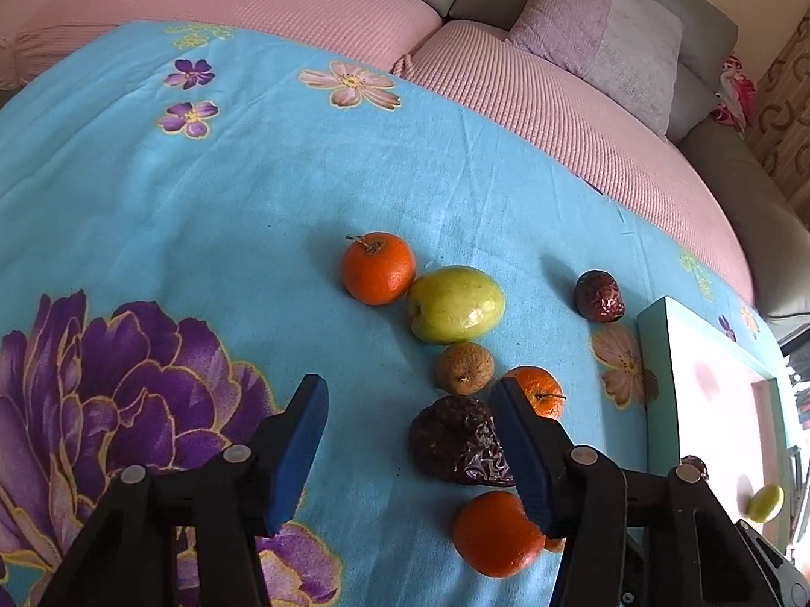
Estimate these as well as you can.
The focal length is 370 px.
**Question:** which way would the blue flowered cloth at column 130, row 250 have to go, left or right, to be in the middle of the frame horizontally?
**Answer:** right

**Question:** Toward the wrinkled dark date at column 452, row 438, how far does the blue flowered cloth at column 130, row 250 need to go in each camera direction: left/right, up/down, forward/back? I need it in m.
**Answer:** right 0.150 / down 0.074 / back 0.010

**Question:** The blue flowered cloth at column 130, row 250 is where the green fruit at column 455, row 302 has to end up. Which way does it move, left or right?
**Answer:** left

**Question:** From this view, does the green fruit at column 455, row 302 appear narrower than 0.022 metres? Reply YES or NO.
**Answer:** NO.

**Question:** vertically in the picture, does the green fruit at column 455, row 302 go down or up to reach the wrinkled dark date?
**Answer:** down

